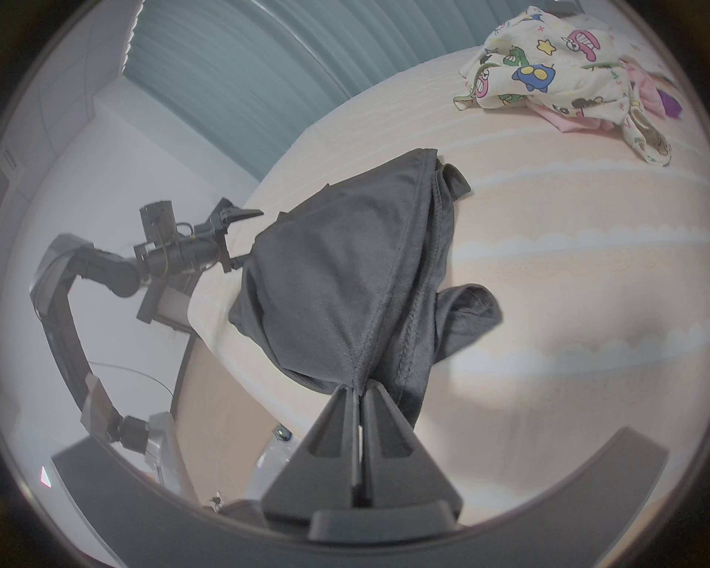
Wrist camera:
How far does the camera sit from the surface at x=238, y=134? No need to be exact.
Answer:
61 in
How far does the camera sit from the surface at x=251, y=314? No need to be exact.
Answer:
8 in
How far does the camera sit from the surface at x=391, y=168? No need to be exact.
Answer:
7 in
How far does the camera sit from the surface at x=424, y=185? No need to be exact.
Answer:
6 in
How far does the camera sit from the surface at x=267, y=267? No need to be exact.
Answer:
9 in
